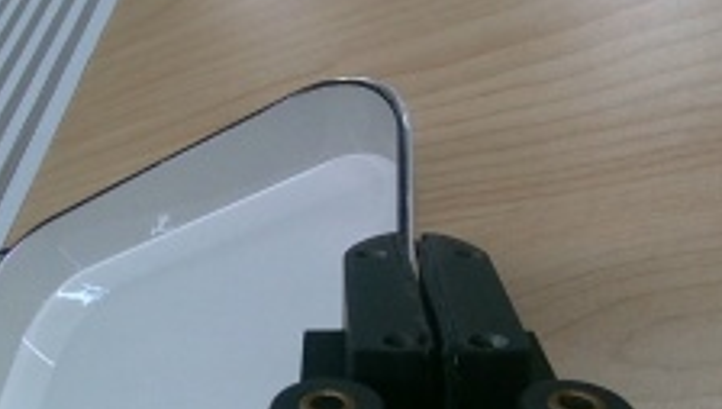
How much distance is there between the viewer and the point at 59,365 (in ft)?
0.682

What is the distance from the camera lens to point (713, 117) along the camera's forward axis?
17.5cm

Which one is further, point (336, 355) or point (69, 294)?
point (69, 294)

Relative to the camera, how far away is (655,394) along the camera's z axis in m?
0.137

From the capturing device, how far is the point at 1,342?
0.214 metres

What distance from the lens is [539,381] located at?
81 millimetres

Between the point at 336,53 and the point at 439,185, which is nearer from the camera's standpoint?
the point at 439,185

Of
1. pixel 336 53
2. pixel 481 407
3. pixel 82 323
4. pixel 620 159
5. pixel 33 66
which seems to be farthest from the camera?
pixel 33 66

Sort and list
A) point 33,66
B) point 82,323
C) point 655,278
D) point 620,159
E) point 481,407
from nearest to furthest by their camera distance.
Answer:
point 481,407 < point 655,278 < point 620,159 < point 82,323 < point 33,66

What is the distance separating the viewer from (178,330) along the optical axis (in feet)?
0.633

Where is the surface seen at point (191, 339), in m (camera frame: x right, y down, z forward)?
(-0.046, 0.037, 0.188)

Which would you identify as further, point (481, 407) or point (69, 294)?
point (69, 294)

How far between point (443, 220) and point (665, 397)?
73 mm

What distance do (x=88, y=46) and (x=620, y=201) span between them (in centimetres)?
28.2

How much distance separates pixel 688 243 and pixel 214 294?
0.121 metres

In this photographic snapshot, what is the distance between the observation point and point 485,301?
8.6cm

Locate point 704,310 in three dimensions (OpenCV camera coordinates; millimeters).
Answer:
(71, 22, 145)

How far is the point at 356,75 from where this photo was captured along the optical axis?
24.7 cm

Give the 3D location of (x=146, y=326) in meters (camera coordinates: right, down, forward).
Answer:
(-0.062, 0.035, 0.200)

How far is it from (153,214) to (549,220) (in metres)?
0.120

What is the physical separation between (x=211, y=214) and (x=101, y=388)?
6.0cm

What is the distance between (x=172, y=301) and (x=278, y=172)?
1.91 inches

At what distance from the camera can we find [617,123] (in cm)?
18.6
